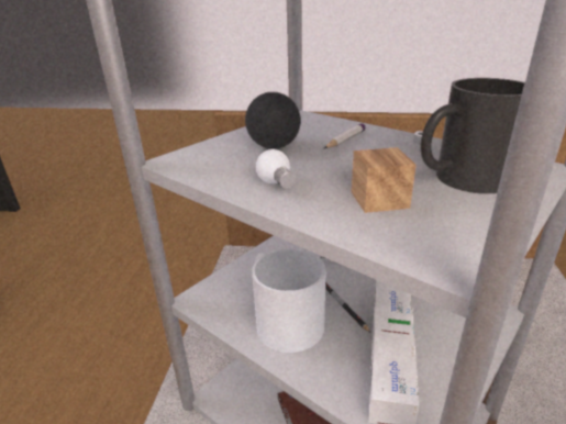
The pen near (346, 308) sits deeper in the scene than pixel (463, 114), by 173 mm.
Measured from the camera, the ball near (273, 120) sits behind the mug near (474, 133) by 99 mm.
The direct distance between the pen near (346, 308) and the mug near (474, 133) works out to 279 mm.
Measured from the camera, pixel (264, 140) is 491 mm away.
